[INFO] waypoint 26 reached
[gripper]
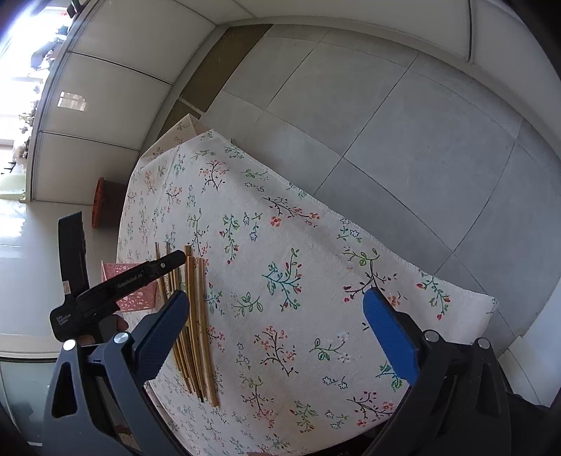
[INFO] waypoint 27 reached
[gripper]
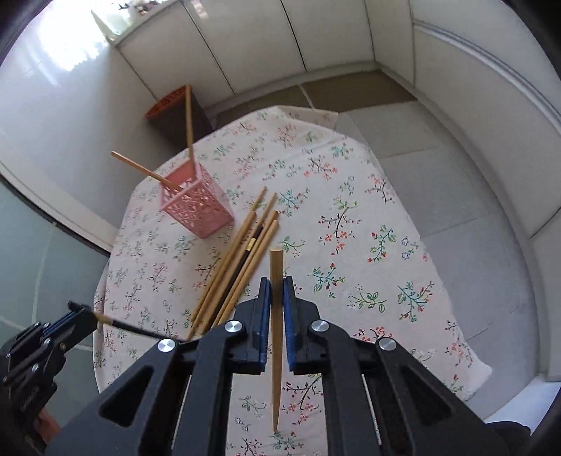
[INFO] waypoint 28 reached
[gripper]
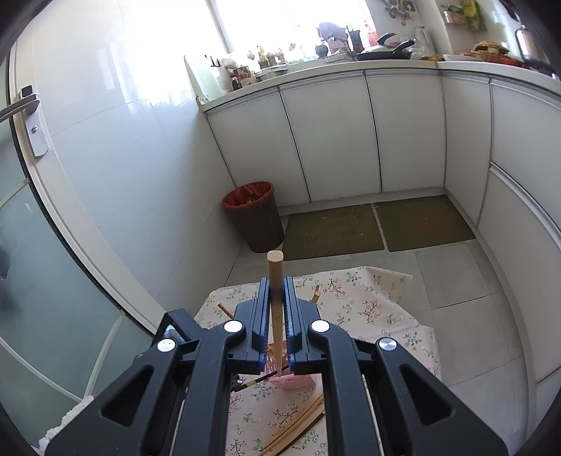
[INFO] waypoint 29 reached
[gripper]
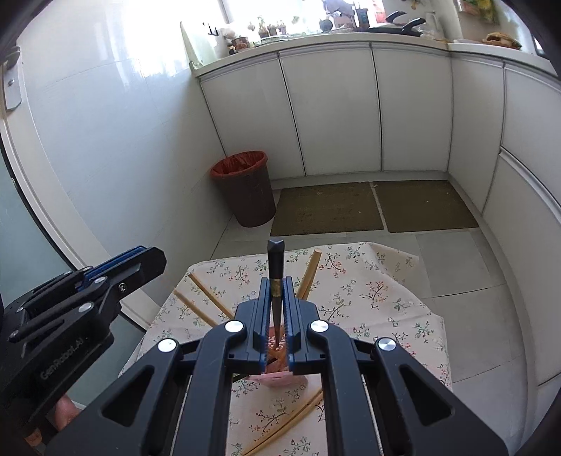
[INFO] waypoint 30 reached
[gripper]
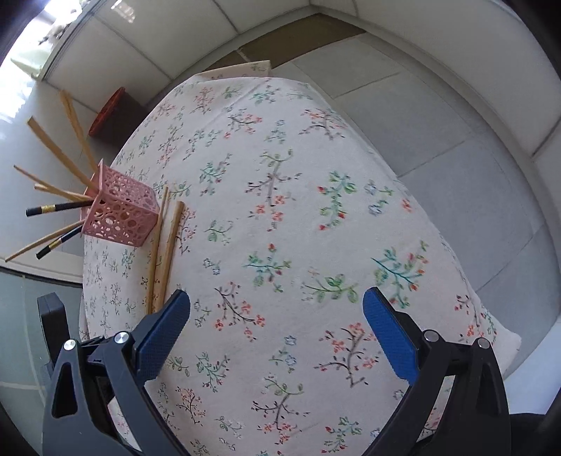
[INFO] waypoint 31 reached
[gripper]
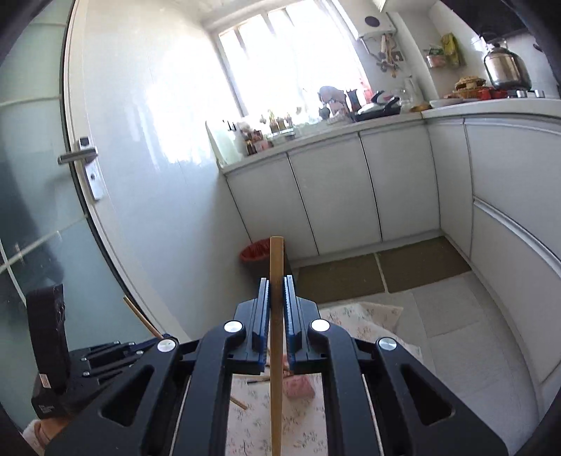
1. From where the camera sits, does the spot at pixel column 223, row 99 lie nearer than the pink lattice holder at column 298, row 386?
no
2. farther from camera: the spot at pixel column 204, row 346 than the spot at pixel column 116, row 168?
no
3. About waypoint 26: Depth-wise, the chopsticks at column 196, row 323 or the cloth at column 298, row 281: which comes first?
cloth
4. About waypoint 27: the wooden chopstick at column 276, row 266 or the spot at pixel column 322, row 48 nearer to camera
wooden chopstick at column 276, row 266
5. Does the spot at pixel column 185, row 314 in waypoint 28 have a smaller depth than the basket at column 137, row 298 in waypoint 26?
yes
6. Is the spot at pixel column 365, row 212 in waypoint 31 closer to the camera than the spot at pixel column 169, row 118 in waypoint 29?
no
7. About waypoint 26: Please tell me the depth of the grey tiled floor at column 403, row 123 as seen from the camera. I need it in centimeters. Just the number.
35.3
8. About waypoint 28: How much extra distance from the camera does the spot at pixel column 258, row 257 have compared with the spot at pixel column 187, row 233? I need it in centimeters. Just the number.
29.5
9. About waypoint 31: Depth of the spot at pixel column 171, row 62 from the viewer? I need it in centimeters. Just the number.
86.4
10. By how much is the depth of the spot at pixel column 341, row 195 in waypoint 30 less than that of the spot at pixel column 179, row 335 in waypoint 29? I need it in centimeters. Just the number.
21.9
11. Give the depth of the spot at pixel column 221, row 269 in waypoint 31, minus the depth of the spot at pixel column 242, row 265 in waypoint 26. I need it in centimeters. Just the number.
83.0
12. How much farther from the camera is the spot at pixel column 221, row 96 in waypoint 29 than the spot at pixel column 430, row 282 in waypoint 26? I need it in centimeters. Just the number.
71.7
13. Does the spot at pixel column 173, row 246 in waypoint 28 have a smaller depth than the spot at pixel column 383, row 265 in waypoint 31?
yes
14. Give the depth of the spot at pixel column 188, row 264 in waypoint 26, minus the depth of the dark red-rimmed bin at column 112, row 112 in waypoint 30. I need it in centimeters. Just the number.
-30.8
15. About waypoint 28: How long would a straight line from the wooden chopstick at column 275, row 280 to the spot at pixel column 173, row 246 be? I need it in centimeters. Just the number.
73.3
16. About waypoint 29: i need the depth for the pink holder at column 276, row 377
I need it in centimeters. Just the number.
23.4
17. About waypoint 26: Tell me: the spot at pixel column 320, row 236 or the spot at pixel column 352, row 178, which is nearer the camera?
spot at pixel column 320, row 236
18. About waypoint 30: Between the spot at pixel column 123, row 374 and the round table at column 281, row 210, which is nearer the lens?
spot at pixel column 123, row 374
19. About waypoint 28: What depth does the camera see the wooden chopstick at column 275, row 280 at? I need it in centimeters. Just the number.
10.5
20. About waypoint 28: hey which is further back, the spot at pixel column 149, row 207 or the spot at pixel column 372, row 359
spot at pixel column 149, row 207
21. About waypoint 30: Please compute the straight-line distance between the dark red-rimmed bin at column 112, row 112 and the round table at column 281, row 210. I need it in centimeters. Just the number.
89.6
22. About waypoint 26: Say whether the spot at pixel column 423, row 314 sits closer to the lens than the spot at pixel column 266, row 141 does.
yes
